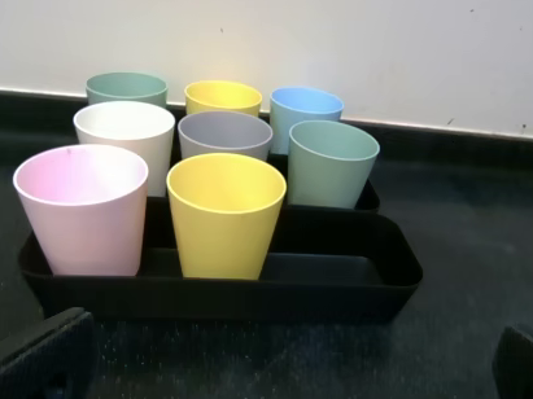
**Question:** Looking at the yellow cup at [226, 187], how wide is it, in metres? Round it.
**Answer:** 0.07 m

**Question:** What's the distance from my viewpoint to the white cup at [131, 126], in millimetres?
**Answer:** 355 mm

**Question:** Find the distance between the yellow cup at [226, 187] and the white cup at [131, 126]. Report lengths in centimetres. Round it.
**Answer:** 11 cm

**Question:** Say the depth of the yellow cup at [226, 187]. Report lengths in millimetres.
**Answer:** 311 mm

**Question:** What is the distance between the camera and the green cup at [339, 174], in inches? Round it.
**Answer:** 13 in

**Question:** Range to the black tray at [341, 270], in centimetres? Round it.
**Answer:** 35 cm

